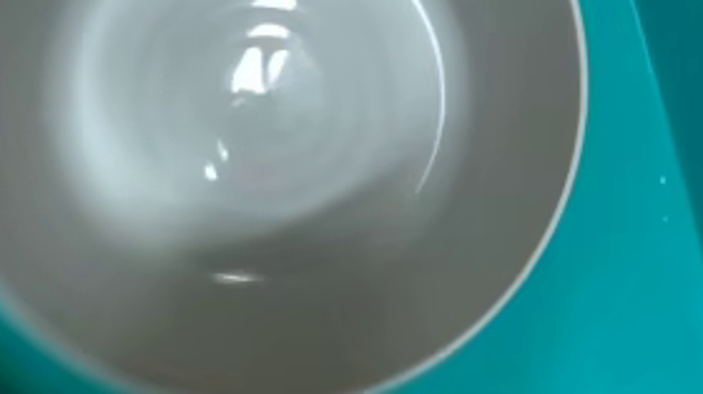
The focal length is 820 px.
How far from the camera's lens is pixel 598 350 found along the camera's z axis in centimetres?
21.0

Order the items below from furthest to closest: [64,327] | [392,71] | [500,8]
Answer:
[392,71] → [500,8] → [64,327]

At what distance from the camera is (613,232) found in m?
0.21

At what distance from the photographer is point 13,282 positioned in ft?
0.49

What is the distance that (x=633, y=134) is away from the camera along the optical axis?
0.676 feet

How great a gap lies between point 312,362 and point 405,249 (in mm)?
38

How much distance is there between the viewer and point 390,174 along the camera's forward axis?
196 millimetres

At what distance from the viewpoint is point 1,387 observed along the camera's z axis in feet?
0.65

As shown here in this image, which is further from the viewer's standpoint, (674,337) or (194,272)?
(674,337)

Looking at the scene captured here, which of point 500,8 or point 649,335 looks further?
point 649,335

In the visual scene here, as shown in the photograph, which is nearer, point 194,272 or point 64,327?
point 64,327

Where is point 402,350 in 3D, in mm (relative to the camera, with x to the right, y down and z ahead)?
(11, 31, 165)

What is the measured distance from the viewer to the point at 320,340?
6.86 inches

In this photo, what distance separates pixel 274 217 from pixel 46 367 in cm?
6.6

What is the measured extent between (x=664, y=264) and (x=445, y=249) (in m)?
0.07

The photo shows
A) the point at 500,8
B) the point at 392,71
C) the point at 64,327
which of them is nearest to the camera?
the point at 64,327

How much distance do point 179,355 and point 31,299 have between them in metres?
0.03

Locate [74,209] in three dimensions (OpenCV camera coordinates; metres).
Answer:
(-0.058, 0.003, 0.175)

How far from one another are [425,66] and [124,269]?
0.08 metres

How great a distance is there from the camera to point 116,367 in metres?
0.15

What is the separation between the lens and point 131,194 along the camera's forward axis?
18.8 centimetres

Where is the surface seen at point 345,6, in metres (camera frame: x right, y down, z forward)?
(-0.001, -0.044, 0.191)

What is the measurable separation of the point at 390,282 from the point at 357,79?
0.158 feet
